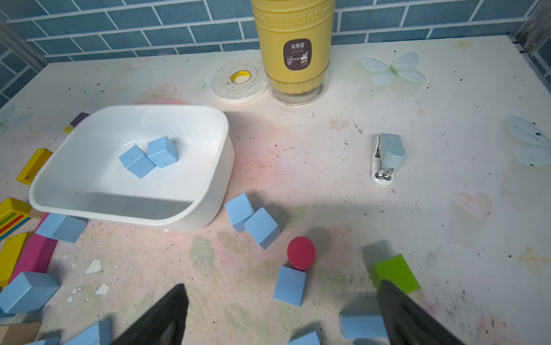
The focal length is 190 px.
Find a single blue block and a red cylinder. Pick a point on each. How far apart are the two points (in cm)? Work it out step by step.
Single blue block: at (289, 286), depth ≈ 20.2 cm
Red cylinder: at (300, 253), depth ≈ 20.2 cm
Difference in the image plane ≈ 3.4 cm
Depth difference = 20.2 − 20.2 = 0.0 cm
Straight-line distance = √(difference in the image plane² + depth difference²) = √(3.4² + 0.0²) = 3.4 cm
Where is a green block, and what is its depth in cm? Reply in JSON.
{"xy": [396, 273], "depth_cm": 18.3}
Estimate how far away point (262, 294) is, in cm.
21.5
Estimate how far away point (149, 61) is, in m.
0.511
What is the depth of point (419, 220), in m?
0.233
